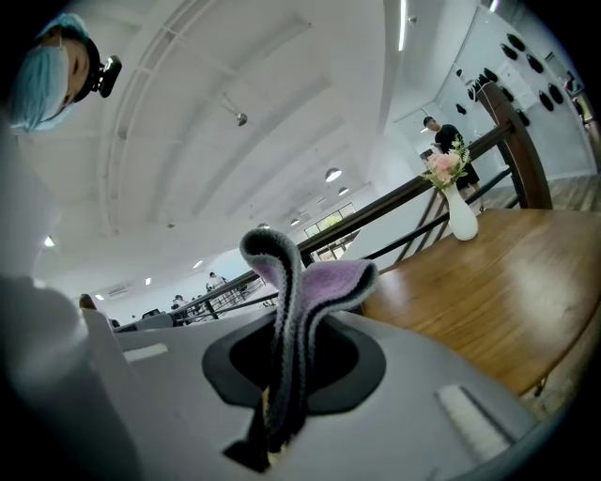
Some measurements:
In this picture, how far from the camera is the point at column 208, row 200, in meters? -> Approximately 4.56m.
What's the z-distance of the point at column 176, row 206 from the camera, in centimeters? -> Approximately 372cm.
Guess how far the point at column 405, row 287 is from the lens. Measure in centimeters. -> The point at column 405, row 287 sits about 46cm away.
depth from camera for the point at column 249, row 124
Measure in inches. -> About 111in from the camera.
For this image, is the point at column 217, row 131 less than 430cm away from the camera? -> yep
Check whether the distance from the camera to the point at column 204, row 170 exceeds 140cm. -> yep
